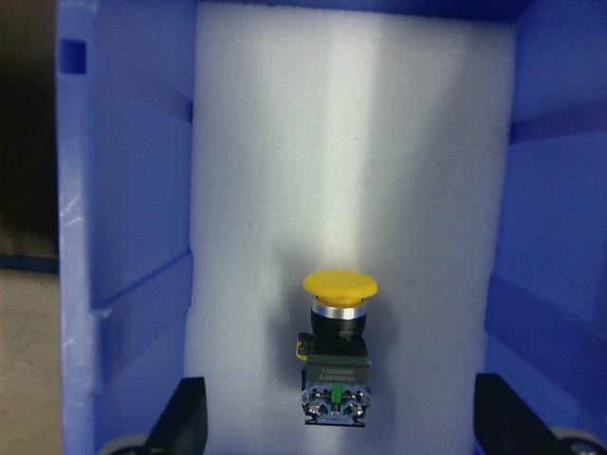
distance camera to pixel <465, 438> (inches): 10.4
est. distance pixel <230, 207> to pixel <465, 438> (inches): 7.8
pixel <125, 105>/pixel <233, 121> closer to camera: pixel <125, 105>
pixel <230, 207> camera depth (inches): 9.8
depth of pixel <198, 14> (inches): 9.4
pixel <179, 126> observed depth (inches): 8.8
